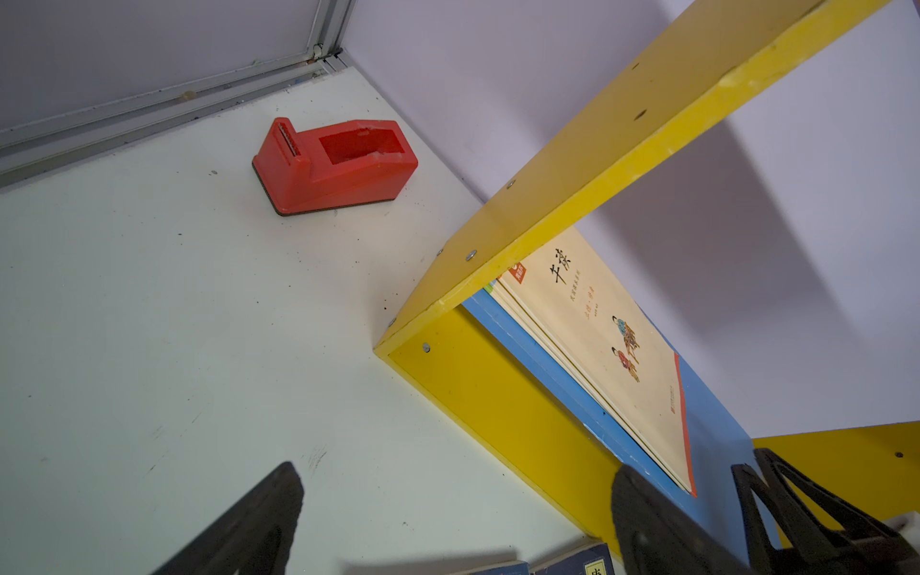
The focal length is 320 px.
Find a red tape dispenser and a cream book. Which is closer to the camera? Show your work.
Red tape dispenser: pixel (343, 164), depth ≈ 31.5 cm
Cream book: pixel (563, 296), depth ≈ 28.5 cm
Comparison: 28.5 < 31.5
Closer: cream book
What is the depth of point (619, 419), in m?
0.27
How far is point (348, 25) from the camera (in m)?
0.47
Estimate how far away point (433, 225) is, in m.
0.45
